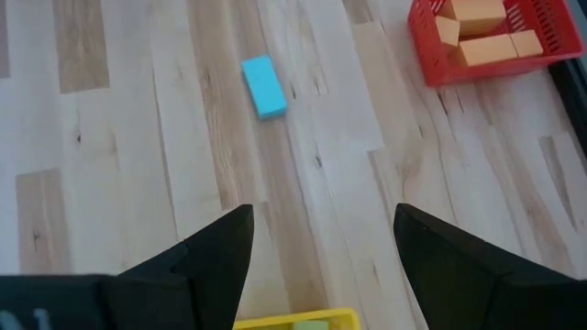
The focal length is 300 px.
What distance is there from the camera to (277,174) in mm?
296

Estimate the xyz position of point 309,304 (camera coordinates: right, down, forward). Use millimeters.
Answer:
(12, 126, 273)

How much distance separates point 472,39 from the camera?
344 millimetres

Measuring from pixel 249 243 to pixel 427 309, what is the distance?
57mm

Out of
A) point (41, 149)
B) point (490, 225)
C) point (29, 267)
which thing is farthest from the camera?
point (490, 225)

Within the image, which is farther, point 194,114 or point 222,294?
point 194,114

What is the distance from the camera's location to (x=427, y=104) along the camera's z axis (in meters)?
0.330

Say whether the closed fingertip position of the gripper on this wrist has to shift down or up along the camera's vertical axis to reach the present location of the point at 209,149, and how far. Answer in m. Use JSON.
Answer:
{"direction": "up", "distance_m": 0.035}

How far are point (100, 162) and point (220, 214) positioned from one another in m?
0.124

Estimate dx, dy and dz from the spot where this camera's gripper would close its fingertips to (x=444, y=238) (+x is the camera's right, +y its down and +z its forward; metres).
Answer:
(0.027, 0.000, -0.033)

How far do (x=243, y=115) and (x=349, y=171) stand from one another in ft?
0.402

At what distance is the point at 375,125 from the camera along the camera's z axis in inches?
12.53

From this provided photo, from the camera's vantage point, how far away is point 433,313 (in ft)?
0.270

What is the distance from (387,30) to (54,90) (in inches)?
14.06

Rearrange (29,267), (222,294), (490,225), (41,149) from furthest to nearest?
1. (490,225)
2. (41,149)
3. (29,267)
4. (222,294)

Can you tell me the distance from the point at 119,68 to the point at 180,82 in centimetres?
6.3

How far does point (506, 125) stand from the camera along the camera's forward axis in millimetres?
334

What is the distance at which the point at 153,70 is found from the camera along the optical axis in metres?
0.307

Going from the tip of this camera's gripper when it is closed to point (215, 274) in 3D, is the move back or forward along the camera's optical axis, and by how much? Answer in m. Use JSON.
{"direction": "back", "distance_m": 0.038}

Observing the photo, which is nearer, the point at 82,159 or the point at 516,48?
the point at 82,159

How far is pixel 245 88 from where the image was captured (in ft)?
1.025

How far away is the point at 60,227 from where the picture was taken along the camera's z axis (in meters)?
0.266

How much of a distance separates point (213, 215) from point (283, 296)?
9.9 cm

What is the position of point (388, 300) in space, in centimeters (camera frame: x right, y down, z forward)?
(8.7, 12.5, 28.1)

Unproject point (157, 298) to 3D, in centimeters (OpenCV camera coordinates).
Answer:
(-2.3, 2.1, 4.8)

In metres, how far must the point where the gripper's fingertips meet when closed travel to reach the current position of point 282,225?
0.182
